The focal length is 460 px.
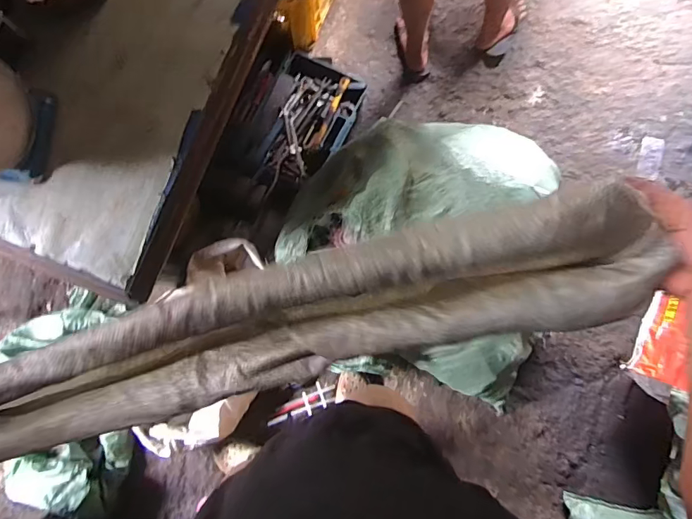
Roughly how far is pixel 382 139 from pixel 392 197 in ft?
0.73

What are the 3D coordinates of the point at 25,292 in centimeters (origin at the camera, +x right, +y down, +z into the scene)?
(-104.4, 10.9, 143.7)

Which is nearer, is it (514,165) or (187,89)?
(187,89)

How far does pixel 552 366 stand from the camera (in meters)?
1.46

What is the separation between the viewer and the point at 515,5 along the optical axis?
65.11 inches

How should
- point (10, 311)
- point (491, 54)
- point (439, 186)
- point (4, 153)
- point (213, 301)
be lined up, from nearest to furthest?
point (213, 301), point (4, 153), point (439, 186), point (10, 311), point (491, 54)

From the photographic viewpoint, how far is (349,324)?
54.7 cm

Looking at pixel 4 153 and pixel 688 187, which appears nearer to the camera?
pixel 4 153

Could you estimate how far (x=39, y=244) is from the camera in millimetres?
780

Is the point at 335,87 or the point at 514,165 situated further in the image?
the point at 335,87

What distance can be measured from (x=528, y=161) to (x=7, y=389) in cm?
126.2

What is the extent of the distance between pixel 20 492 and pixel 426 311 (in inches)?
53.55

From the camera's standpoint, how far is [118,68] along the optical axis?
820 millimetres

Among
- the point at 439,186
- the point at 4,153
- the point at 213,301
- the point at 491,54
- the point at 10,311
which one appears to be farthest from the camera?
the point at 491,54

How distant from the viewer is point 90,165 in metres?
0.80

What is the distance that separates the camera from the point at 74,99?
806 millimetres

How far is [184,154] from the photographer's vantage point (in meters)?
0.80

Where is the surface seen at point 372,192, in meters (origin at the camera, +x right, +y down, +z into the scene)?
(0.066, -0.171, 1.180)

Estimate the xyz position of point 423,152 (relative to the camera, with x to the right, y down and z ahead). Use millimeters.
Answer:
(204, -285, 1240)

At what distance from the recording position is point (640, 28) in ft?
5.43

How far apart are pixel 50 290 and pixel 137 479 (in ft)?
2.21

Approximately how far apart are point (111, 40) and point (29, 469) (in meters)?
1.18

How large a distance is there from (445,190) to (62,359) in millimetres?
996
